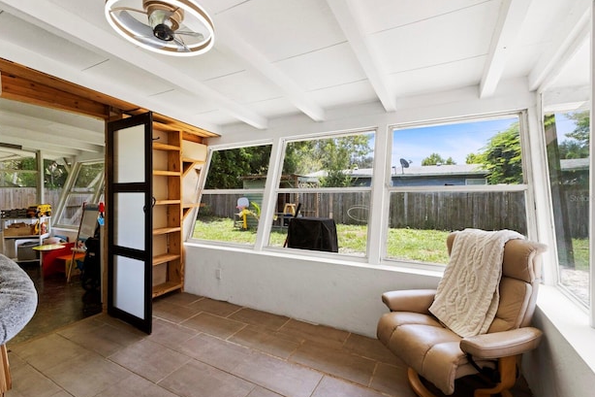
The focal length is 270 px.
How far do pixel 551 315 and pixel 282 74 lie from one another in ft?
8.07

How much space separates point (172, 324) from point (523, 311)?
9.59 ft

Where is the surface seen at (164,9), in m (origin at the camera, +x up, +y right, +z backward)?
(0.89, -0.62, -1.26)

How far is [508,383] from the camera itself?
4.90 ft

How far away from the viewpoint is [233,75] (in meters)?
2.33

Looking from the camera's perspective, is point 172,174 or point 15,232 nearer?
point 172,174

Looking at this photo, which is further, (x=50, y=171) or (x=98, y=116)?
(x=50, y=171)

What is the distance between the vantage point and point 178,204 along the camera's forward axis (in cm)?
364

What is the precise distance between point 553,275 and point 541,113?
4.20 feet

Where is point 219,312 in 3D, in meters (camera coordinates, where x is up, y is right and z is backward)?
(-1.29, -0.89, -3.06)

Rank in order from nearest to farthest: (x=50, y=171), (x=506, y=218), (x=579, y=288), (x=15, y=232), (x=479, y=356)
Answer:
(x=479, y=356) < (x=579, y=288) < (x=506, y=218) < (x=15, y=232) < (x=50, y=171)

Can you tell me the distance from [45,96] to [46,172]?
4513 millimetres

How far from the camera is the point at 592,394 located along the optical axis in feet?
3.59

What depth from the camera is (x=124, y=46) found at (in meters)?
1.88

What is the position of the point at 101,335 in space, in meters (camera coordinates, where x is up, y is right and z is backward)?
(-1.27, -1.82, -2.50)

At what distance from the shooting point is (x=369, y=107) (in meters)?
2.89

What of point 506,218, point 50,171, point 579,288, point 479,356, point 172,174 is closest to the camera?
point 479,356

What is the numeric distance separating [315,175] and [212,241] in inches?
68.7

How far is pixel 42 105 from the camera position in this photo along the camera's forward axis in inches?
93.3

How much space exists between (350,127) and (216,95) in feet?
4.73

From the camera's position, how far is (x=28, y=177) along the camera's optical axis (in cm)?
537

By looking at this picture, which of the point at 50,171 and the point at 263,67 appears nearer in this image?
the point at 263,67

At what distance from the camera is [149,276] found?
259 cm
